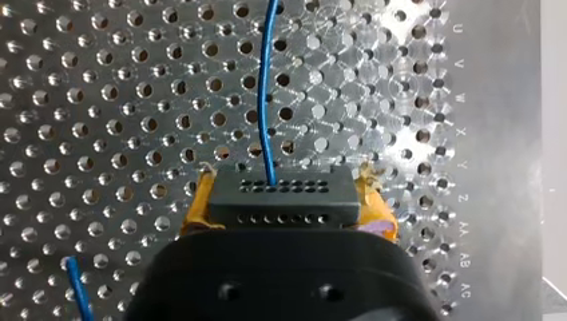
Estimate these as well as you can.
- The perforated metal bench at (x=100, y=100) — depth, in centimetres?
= 23.3
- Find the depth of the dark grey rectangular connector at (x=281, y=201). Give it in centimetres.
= 11.0
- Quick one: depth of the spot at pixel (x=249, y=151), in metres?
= 0.240
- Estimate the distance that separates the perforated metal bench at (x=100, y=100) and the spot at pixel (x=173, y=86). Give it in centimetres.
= 4.3
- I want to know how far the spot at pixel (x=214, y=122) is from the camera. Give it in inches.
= 9.3
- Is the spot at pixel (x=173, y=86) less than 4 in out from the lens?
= Nope
